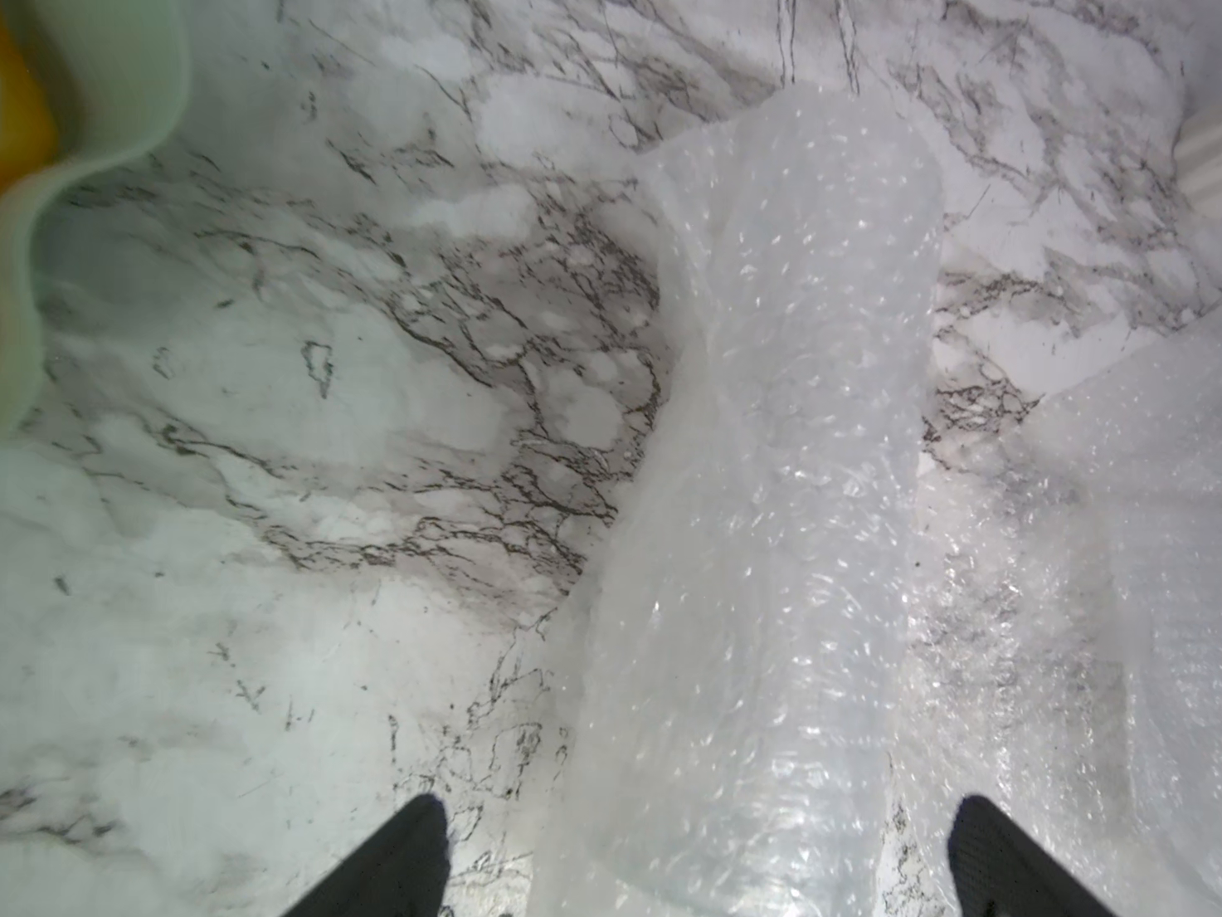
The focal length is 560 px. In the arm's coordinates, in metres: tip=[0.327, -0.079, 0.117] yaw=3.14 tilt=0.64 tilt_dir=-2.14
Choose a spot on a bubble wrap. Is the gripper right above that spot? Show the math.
Bubble wrap: pixel (708, 856)
Going straight down, the gripper lands at: (577, 679)
Gap right in the image: about 0.015 m
Gap up in the image: about -0.021 m
Image right, in the arm's axes = (cos(yaw), sin(yaw)) = (cos(3.14), sin(3.14)) = (-1.000, 0.002)
Image up, in the arm's axes = (-sin(yaw), cos(yaw)) = (-0.002, -1.000)
Move = gap right * image right + gap up * image up = 0.015 * (-1.000, 0.002) + (-0.021) * (-0.002, -1.000) = (-0.015, 0.021) m
Target = tip + move = (0.327, -0.079) + (-0.015, 0.021) = (0.312, -0.058) m
Distance to move = sqrt((-0.015)^2 + 0.021^2) = 0.026 m
Lined up (within 0.02 m)? 0.026 >= 0.02, so no
